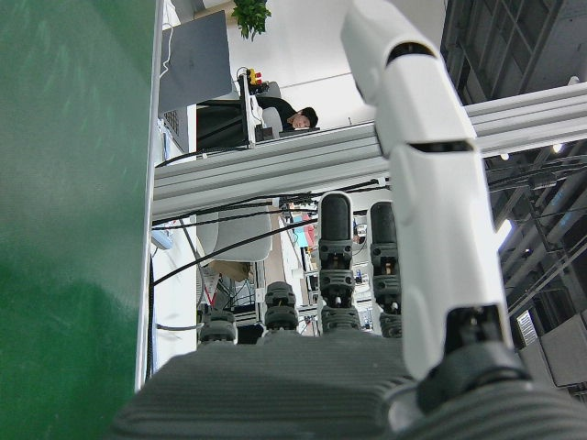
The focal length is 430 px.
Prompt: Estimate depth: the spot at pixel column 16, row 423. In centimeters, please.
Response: 18.3

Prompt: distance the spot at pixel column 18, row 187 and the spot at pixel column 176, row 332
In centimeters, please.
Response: 91.6

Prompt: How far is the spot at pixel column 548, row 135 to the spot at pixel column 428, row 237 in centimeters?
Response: 48.3

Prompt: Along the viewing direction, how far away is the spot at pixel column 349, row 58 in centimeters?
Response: 12.4

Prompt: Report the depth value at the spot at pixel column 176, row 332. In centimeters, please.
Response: 106.0

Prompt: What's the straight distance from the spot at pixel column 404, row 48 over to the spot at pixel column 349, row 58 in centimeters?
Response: 2.0

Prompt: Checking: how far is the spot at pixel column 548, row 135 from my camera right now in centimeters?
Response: 48.4

